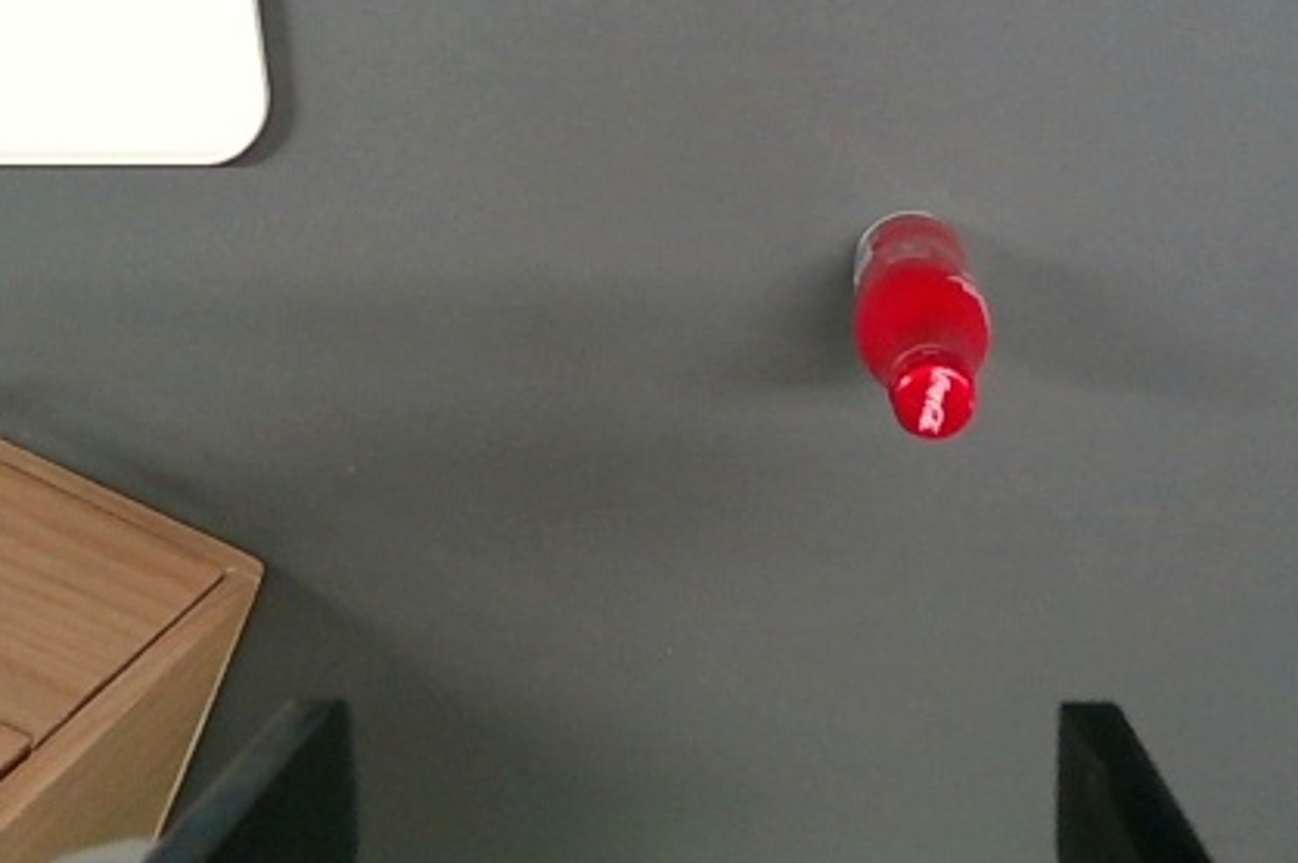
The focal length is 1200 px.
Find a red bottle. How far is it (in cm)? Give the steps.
Position in the image: (920, 311)
Edge pixels: (855, 325), (989, 325)
Size in pixels = 989 - 855 = 134 px
True size ≈ 5.0 cm
Distance = focal length · true size / size in pixels = 1200 · 5.0 / 134 = 44.8 cm
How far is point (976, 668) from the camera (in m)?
0.632
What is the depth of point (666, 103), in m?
0.559
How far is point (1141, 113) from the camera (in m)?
0.547
